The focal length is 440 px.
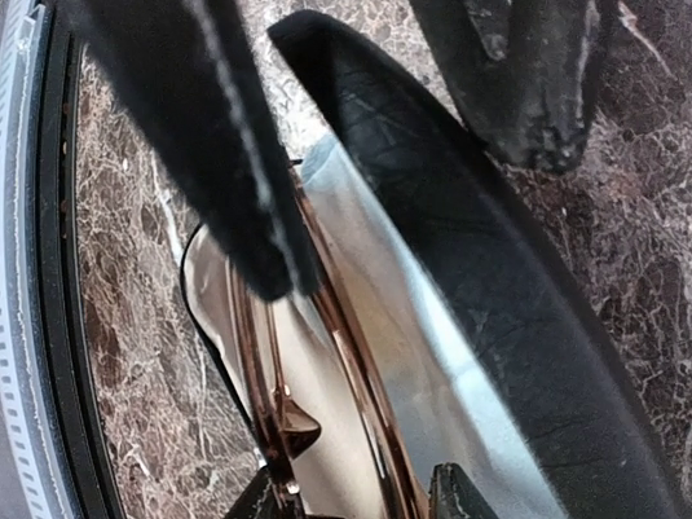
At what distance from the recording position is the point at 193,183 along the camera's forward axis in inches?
1.14

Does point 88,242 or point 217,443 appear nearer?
point 217,443

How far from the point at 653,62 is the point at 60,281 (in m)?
0.26

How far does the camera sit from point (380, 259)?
115mm

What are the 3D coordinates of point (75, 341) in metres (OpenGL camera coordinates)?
(-0.133, -0.040, -0.189)

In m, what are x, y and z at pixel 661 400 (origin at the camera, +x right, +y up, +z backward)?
(0.083, -0.037, -0.093)

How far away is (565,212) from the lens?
10.5 centimetres

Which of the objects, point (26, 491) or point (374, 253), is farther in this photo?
point (26, 491)

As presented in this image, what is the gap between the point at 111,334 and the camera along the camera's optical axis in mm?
175

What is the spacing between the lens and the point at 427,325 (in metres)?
0.11

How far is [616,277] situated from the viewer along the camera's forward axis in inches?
3.92

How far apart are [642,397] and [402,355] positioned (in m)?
0.07

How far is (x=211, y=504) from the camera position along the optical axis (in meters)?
0.15

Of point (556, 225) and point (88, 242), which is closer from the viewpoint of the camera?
point (556, 225)

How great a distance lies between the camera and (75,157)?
19.1cm

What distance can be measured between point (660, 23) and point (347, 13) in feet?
0.32
